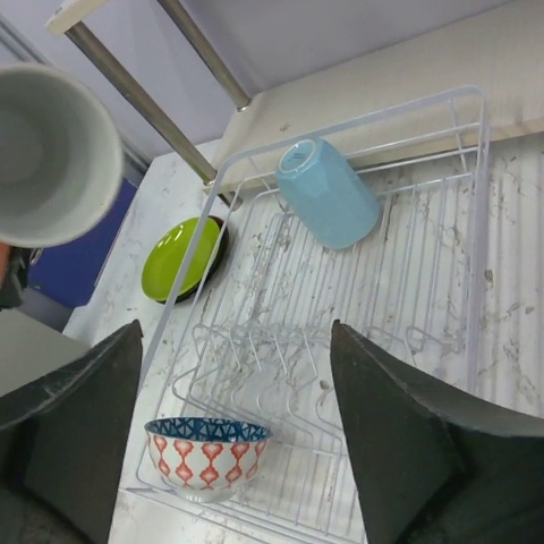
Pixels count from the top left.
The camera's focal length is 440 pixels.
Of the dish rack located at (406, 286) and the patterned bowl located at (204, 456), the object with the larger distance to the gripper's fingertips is the dish rack.
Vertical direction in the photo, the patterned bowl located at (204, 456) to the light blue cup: up.
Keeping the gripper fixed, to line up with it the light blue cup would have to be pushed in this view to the left.
